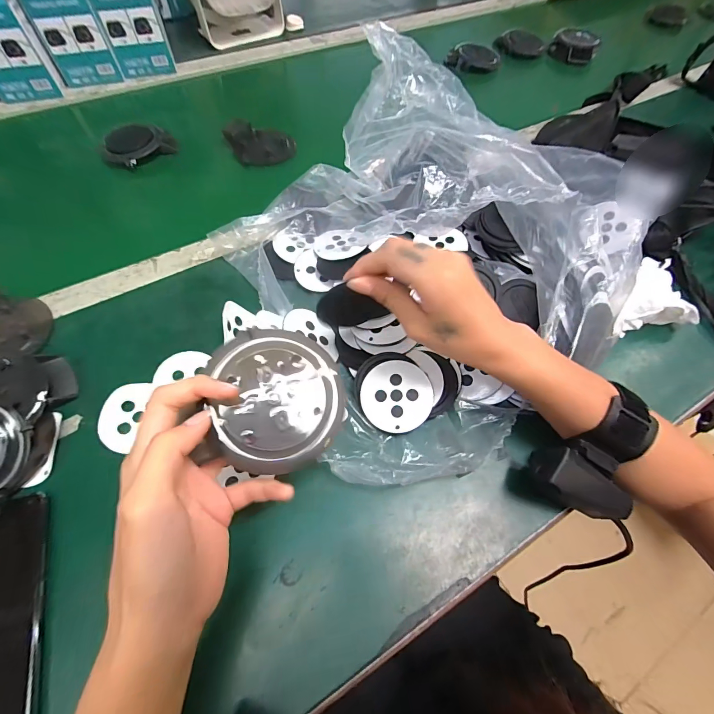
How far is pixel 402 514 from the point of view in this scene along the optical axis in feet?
0.939

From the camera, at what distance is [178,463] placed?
0.170 m

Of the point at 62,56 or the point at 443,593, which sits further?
the point at 62,56

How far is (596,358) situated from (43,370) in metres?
0.496

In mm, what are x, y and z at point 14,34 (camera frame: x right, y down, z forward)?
(-478, -451, 489)

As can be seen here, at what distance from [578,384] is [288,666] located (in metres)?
0.276

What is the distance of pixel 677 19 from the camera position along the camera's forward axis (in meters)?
0.836

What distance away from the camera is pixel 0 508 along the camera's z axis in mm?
261

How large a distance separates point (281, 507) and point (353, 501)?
0.192 ft

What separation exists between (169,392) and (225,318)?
0.493ft

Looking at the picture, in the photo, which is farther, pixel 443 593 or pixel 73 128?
pixel 73 128

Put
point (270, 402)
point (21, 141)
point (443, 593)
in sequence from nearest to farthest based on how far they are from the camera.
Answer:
point (270, 402), point (443, 593), point (21, 141)

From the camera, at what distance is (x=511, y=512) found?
0.279m

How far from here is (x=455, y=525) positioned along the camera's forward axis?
0.277 metres

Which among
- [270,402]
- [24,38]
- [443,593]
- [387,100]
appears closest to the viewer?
[270,402]

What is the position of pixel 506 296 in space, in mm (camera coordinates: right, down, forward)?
(147, -60, 344)

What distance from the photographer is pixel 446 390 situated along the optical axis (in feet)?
1.008

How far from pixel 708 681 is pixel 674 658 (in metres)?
0.053

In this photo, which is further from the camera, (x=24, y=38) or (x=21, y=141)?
(x=21, y=141)

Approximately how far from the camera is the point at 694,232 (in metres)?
0.427

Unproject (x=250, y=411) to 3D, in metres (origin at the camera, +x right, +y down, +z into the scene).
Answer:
(-0.066, 0.034, 0.216)

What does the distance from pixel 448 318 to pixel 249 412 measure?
138 mm

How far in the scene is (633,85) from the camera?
60.5 centimetres
